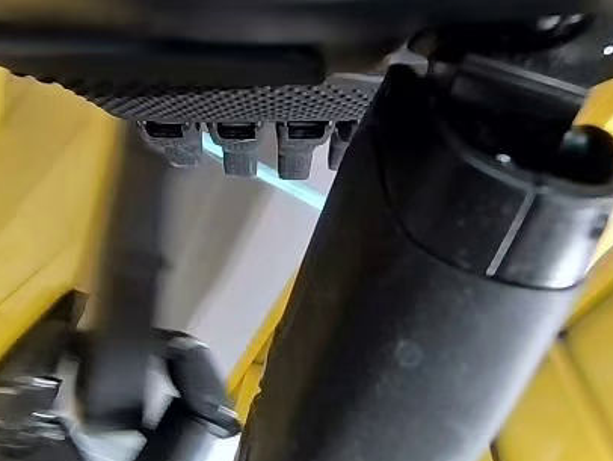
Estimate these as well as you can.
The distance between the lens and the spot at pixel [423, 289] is 2.6 inches.
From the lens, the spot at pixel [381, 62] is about 2.6 inches away.
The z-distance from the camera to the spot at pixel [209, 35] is 2.3 inches.
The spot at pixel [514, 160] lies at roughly 2.4 inches from the camera.
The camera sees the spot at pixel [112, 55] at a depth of 2.6 inches.
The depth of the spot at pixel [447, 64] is 2.5 inches.
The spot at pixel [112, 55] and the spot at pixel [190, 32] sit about 0.6 inches from each other.
